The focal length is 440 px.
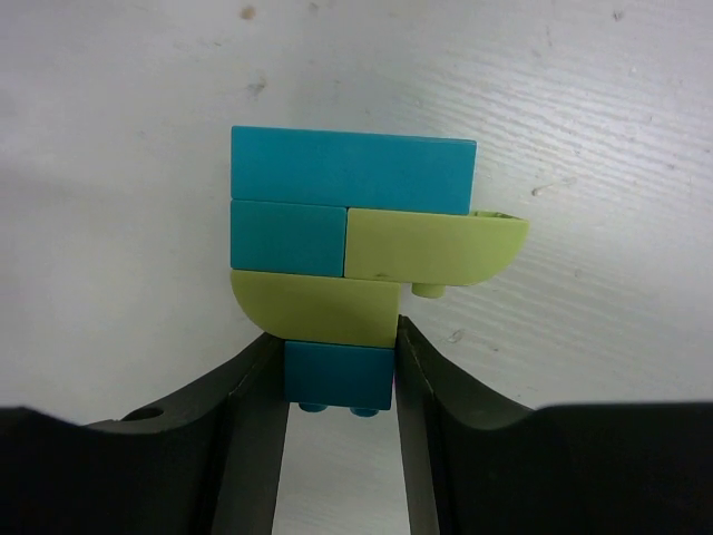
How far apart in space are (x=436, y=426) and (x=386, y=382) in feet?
0.185

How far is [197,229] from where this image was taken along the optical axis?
0.575 feet

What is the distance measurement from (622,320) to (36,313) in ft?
0.785

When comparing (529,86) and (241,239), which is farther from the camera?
(529,86)

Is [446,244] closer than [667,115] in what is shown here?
Yes

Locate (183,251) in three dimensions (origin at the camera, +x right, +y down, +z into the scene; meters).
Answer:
(-0.071, -0.008, 0.177)

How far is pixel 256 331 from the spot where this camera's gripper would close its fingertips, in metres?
0.047

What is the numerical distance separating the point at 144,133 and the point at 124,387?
108 millimetres

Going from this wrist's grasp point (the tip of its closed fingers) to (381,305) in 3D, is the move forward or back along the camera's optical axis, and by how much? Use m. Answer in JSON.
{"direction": "back", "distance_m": 0.030}

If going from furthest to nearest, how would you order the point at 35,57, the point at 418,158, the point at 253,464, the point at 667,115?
the point at 35,57 → the point at 667,115 → the point at 418,158 → the point at 253,464

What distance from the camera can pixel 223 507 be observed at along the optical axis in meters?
0.070

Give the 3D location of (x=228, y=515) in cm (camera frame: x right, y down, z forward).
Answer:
(-2.2, 4.1, 7.3)

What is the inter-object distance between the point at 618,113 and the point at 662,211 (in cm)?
3.8

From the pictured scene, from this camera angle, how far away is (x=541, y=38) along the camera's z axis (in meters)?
0.150

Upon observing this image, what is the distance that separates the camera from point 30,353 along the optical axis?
193 millimetres

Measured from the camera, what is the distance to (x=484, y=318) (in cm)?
16.6

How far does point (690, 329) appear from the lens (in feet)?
0.518

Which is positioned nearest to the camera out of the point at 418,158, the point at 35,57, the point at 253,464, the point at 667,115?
the point at 253,464

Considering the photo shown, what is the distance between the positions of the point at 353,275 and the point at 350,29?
9.7 cm

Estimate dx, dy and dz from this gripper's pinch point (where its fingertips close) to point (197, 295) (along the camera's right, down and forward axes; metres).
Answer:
(-0.060, -0.009, 0.030)

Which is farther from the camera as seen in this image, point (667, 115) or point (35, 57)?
point (35, 57)

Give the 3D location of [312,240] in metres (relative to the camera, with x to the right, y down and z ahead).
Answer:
(-0.012, -0.008, 0.117)

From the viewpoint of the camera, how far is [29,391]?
19.6 cm

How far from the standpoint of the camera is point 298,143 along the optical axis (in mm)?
112

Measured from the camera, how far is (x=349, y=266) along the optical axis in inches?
4.63

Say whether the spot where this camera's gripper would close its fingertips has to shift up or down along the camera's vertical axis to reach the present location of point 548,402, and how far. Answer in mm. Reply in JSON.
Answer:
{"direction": "down", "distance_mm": 32}

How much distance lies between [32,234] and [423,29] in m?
0.178
